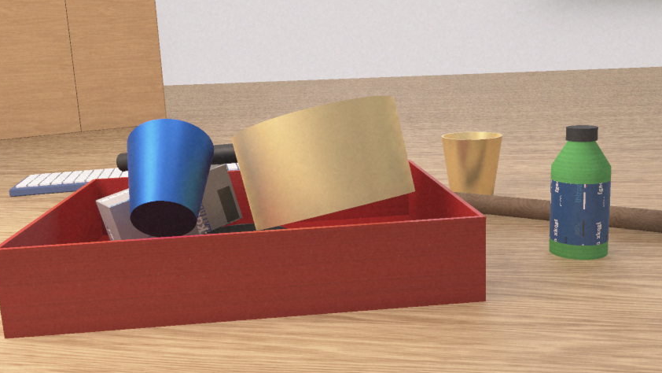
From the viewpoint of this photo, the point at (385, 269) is twenty-one inches away.
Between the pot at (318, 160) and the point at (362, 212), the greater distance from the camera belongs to the point at (362, 212).
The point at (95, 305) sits twenty-one inches from the camera.
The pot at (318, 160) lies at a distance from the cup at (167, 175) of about six inches.
